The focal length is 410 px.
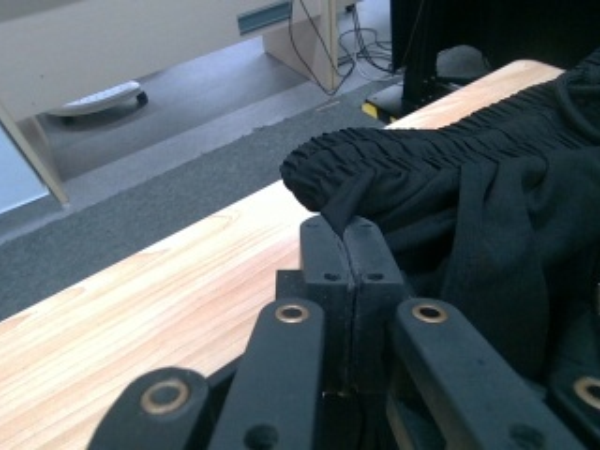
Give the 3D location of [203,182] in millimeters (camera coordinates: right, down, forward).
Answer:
(-324, -142, 1362)

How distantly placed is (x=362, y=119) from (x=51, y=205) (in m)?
1.13

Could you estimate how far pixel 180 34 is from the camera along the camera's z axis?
4.141 ft

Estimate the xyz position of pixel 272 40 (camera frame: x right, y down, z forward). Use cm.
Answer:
(-12.4, -83.7, 183.8)

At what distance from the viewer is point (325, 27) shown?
1494mm

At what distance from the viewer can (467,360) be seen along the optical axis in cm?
6.1

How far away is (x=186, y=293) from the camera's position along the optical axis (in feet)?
1.20

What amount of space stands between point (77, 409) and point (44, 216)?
123.0 centimetres

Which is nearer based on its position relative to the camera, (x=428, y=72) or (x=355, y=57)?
(x=428, y=72)

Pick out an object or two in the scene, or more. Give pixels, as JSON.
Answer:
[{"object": "waistband", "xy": [420, 156]}]

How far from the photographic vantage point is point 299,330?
67 millimetres

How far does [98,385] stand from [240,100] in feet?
5.01

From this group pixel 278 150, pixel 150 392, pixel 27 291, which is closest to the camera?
pixel 150 392

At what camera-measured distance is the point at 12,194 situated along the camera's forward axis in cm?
124.3

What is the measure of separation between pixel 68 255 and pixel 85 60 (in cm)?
57.2

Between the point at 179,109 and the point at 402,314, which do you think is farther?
the point at 179,109

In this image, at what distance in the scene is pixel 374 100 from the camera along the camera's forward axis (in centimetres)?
154.0

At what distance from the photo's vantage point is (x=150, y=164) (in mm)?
1459
